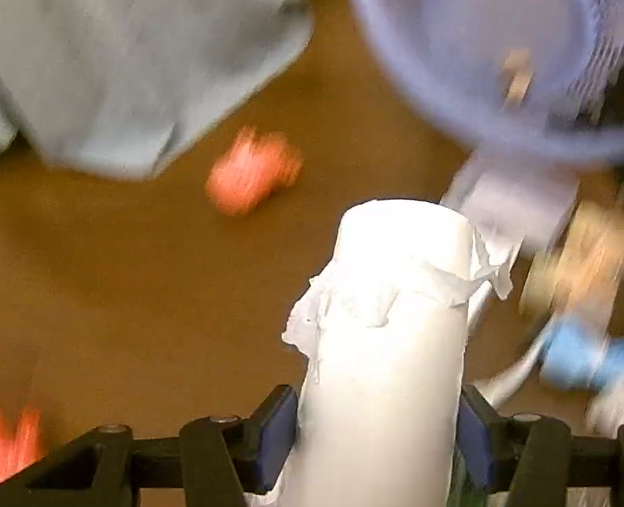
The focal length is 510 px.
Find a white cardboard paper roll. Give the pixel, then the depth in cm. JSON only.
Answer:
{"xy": [390, 344], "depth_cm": 12.1}

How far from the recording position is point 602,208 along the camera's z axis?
0.340 meters

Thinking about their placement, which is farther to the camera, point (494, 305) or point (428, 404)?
point (494, 305)

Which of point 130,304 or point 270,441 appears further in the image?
point 130,304

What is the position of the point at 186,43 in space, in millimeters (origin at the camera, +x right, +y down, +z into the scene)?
(-132, -210, 470)

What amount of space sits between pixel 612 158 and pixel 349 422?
23.1 centimetres

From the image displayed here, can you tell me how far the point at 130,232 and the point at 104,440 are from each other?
0.374m

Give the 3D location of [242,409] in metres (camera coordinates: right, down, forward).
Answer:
(-0.047, 0.100, 0.314)

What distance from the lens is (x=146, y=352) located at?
357 millimetres

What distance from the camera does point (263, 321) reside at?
0.349 m

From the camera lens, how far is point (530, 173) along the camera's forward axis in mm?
358

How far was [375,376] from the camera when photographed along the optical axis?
0.119 meters

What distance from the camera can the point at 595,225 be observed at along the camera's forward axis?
0.920 ft

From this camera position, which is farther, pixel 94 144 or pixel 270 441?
pixel 94 144

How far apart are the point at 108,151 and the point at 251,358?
29.4cm

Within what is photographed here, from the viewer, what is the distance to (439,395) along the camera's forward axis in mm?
118

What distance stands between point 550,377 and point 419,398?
0.658ft

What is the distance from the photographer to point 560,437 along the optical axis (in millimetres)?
82
